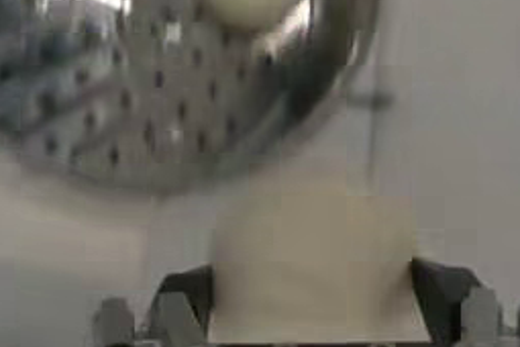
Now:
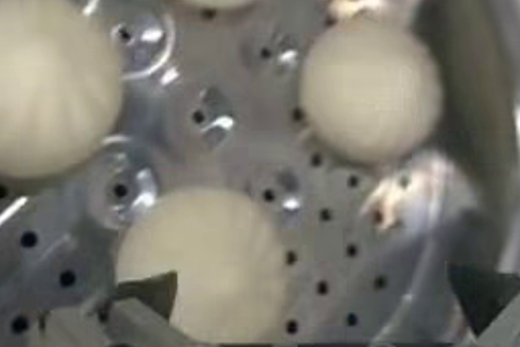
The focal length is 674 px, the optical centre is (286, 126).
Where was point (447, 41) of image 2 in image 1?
out of view
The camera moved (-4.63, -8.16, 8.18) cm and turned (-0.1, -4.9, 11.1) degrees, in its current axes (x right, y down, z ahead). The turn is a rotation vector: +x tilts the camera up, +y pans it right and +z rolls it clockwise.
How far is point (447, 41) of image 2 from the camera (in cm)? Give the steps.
Match in image 1: out of view, so can't triangulate
Estimated depth ~ 36.3 cm
